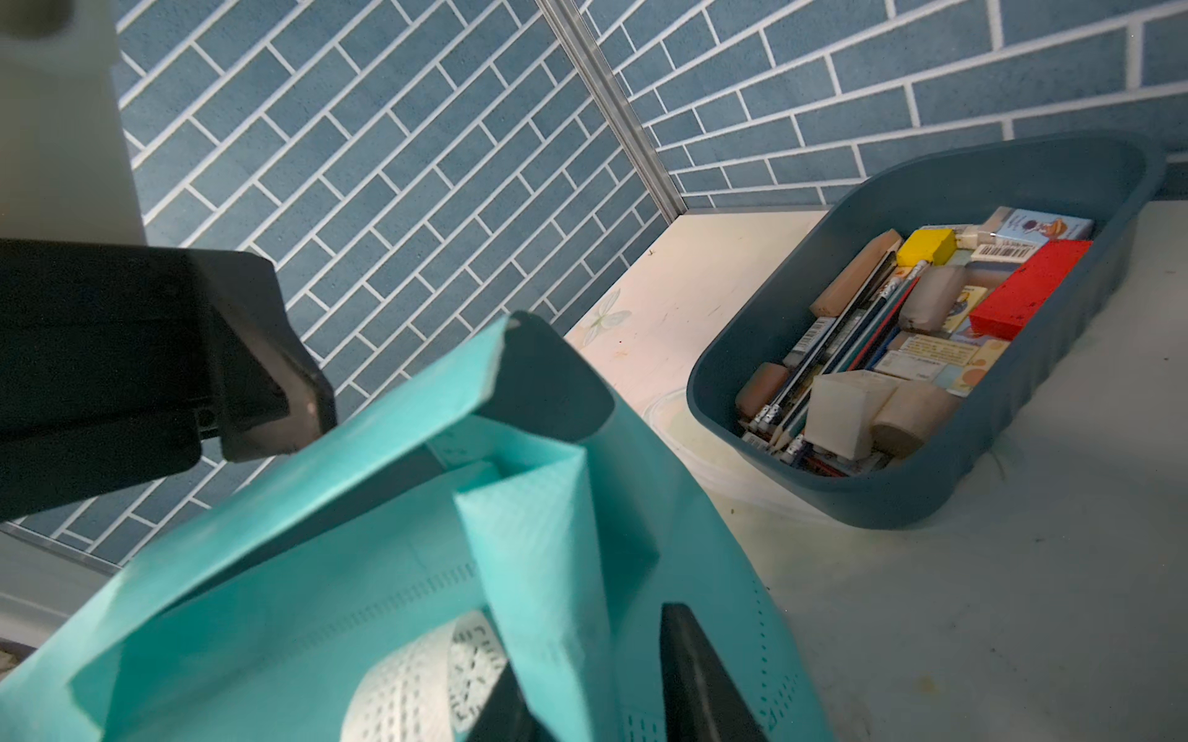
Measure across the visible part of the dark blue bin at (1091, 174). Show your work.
Physical size ~ 17.7 cm
Edge pixels: (834, 207), (1044, 377)
Size in the image = sqrt((1044 - 834)**2 + (377 - 207)**2) = 270 px
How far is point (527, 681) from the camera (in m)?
0.069
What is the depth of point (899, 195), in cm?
32.1
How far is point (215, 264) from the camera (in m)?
0.125
